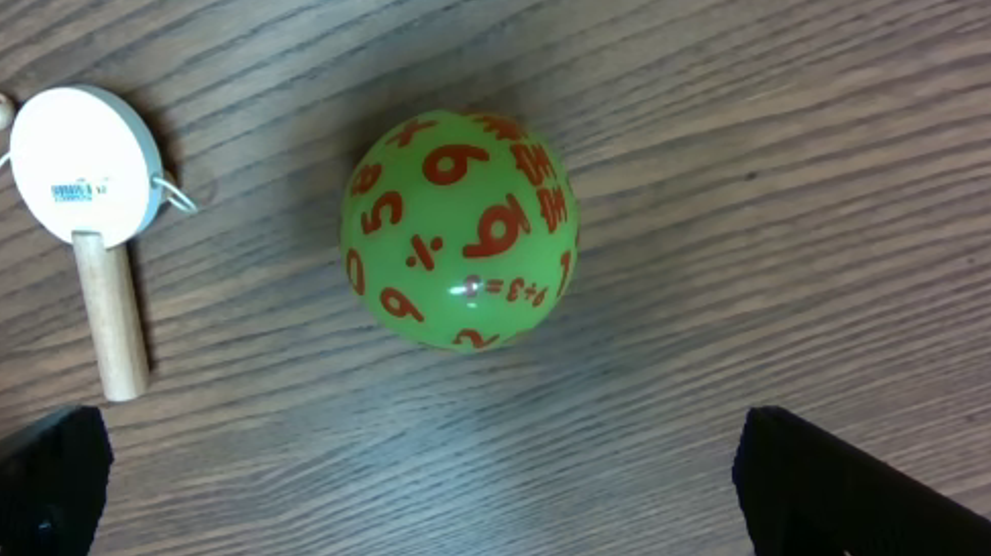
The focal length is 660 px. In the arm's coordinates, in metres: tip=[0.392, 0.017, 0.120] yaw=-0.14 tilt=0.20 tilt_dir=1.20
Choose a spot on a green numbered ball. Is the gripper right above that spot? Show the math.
Green numbered ball: pixel (461, 204)
Spot straight below the gripper: (401, 287)
Offset right in the picture ≈ 0.014 m
Offset up in the picture ≈ 0.020 m
Picture right, in the arm's axes = (cos(yaw), sin(yaw)) = (cos(-0.14), sin(-0.14)) = (0.990, -0.140)
Picture up, in the arm's axes = (-sin(yaw), cos(yaw)) = (0.140, 0.990)
Move = offset right * picture right + offset up * picture up = 0.014 * (0.990, -0.140) + 0.020 * (0.140, 0.990) = (0.017, 0.018) m
Target = tip + move = (0.392, 0.017) + (0.017, 0.018) = (0.409, 0.035) m
Distance to move = sqrt(0.017^2 + 0.018^2) = 0.025 m
Lined up (within 0.02 m)? 0.025 >= 0.02, so no
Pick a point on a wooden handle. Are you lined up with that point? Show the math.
Wooden handle: pixel (102, 263)
Spot straight below the gripper: (401, 287)
Offset right in the picture ≈ -0.091 m
Offset up in the picture ≈ -0.011 m (measured in the arm's xy plane; from this camera angle, the point appears above the landing spot)
Picture right, in the arm's axes = (cos(yaw), sin(yaw)) = (cos(-0.14), sin(-0.14)) = (0.990, -0.140)
Picture up, in the arm's axes = (-sin(yaw), cos(yaw)) = (0.140, 0.990)
Move = offset right * picture right + offset up * picture up = -0.091 * (0.990, -0.140) + (-0.011) * (0.140, 0.990) = (-0.092, 0.002) m
Target = tip + move = (0.392, 0.017) + (-0.092, 0.002) = (0.300, 0.019) m
Distance to move = sqrt((-0.092)^2 + 0.002^2) = 0.092 m
Lined up (within 0.02 m)? 0.092 >= 0.02, so no
